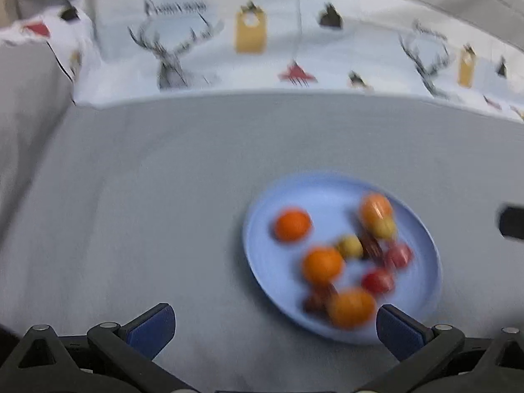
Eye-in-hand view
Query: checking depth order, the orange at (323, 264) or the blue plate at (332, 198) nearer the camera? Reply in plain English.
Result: The orange is closer to the camera.
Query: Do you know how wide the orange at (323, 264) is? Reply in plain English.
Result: roughly 3.7 cm
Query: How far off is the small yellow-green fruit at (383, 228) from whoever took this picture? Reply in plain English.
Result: Close to 29.5 cm.
